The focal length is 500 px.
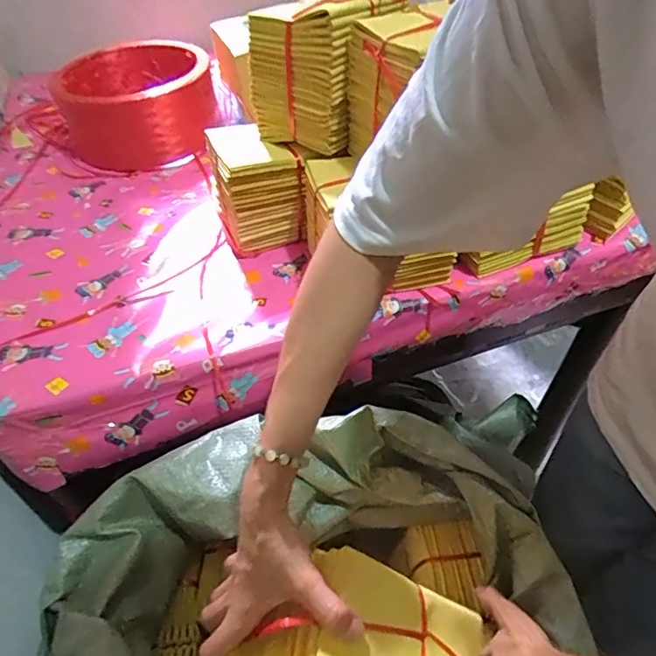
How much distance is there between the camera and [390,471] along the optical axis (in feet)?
1.80

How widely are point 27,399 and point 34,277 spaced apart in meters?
0.21

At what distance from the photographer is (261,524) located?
0.38 meters

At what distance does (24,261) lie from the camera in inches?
27.49

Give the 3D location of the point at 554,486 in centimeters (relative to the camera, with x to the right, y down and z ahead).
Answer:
(29.2, 20.5, 64.8)

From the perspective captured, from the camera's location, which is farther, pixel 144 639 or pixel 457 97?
pixel 144 639

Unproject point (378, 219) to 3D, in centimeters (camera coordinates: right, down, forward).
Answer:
(3.5, -7.5, 34.8)

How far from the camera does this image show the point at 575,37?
0.25m

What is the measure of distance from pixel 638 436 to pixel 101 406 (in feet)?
1.94

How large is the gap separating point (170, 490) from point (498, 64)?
1.463 feet

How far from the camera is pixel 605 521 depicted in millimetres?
614

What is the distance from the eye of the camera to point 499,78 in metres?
0.27

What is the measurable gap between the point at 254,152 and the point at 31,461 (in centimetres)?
49.3

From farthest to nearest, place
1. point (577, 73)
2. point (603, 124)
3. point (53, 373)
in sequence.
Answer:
point (53, 373), point (603, 124), point (577, 73)

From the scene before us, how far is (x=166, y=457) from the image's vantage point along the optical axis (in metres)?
0.52

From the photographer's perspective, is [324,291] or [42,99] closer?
[324,291]

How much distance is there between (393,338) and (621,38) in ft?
1.44

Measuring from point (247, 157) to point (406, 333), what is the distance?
1.135 ft

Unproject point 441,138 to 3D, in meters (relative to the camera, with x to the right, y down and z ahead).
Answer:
(0.068, -0.114, 0.302)

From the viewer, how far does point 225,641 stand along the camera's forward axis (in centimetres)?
38.2

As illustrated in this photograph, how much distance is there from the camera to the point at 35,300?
0.64 meters

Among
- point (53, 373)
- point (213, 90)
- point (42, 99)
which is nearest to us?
point (53, 373)

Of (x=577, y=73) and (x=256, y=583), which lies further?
(x=256, y=583)
